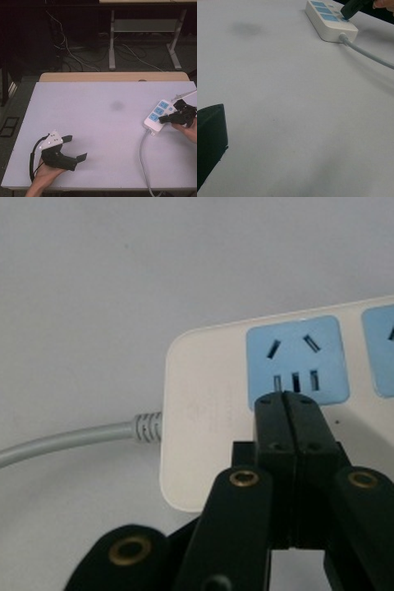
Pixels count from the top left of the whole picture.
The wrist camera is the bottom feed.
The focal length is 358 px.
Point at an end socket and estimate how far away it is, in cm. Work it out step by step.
Pixel: (296, 358)
Endpoints: (246, 363), (343, 359)
Apparent size = √((343 − 246)² + (363 − 359)²) = 97 px
Actual size ≈ 3.4 cm
Distance from the camera = focal length × actual size / apparent size = 358 × 3.4 / 97 = 12.5 cm
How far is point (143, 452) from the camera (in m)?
0.16
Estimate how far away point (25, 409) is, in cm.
18.6
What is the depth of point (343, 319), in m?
0.13
